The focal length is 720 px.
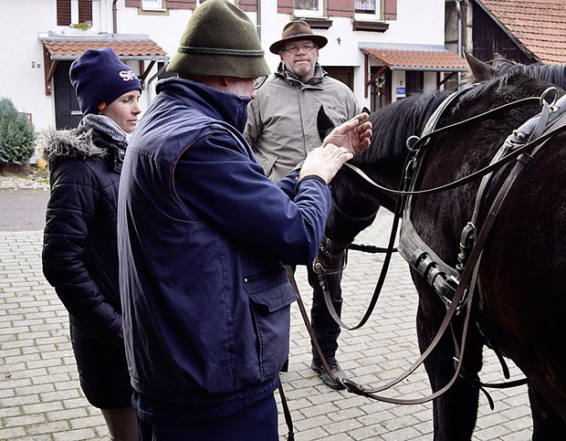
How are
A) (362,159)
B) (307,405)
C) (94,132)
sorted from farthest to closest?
1. (307,405)
2. (362,159)
3. (94,132)

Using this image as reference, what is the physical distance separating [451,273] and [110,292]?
1.31 meters

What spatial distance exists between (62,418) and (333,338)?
5.75 ft

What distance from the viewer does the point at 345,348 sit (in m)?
5.35

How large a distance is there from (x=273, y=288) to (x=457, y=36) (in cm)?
1976

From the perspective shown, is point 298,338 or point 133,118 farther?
point 298,338

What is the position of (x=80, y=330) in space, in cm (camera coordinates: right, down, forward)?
(-81, 44, 289)

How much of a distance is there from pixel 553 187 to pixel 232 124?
97 centimetres

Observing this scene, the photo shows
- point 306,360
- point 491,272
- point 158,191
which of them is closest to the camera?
point 158,191

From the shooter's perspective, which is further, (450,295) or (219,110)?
(450,295)

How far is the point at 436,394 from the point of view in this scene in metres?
2.71

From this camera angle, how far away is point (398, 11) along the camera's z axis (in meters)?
19.4

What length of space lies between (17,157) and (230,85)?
1330 cm

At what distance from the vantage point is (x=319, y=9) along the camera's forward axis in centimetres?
1827

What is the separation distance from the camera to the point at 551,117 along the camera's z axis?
228cm

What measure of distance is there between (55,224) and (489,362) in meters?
3.42

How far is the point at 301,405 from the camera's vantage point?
432 cm

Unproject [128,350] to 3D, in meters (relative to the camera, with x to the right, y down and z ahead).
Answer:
(-0.47, 0.40, 2.21)

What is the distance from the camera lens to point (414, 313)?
6.24 meters

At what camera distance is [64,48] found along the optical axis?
15031mm

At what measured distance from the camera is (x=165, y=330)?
6.52 ft

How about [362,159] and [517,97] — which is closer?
[517,97]

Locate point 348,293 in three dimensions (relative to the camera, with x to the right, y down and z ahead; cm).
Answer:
(62, 70, 690)
